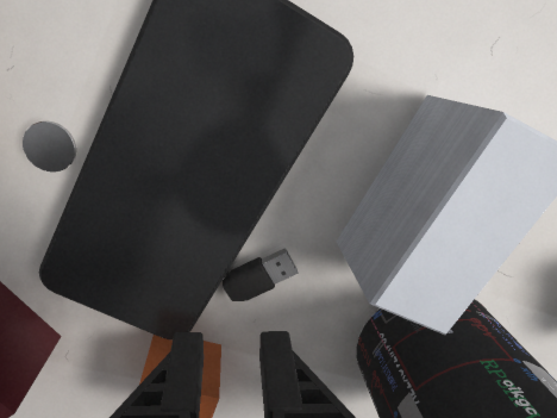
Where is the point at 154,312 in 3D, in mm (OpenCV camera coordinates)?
(-56, 47, 171)

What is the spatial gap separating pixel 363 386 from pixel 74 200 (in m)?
0.171

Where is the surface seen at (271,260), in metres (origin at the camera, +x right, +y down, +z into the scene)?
(-0.003, 0.022, 0.169)

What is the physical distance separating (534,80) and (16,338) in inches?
9.34

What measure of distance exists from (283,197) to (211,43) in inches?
2.68

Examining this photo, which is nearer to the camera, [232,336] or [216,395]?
[216,395]

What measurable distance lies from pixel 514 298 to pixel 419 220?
106mm

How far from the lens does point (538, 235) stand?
0.611 ft

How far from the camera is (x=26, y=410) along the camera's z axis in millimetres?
196

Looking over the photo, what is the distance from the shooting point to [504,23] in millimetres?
149

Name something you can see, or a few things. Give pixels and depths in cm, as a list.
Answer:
- coin (49, 147): 14.4 cm
- can (476, 404): 13.2 cm
- phone (193, 144): 14.4 cm
- plug (258, 275): 16.8 cm
- block (451, 209): 12.2 cm

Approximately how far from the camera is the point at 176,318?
0.174m

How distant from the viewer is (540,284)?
0.646 feet

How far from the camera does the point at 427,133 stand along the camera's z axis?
143 mm

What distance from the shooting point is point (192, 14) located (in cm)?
12.7

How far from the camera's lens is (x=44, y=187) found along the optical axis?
15.2cm
